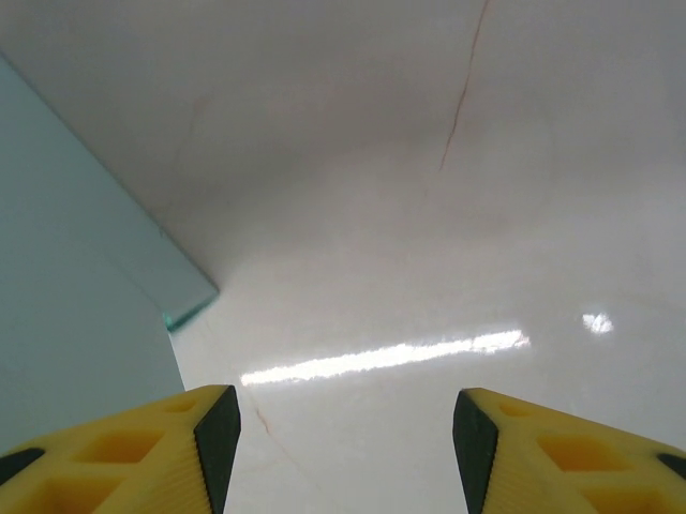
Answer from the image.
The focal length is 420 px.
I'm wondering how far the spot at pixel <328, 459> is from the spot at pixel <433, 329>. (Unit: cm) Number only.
8.6
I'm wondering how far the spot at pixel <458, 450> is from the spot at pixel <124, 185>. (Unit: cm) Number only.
17.5
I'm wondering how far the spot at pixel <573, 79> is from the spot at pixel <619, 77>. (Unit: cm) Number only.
1.4
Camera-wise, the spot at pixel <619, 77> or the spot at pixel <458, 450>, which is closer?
spot at pixel <458, 450>
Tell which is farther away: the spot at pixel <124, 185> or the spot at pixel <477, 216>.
spot at pixel <124, 185>
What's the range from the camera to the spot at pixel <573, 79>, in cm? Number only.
14.2
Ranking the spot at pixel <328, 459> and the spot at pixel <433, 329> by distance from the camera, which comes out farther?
spot at pixel <328, 459>
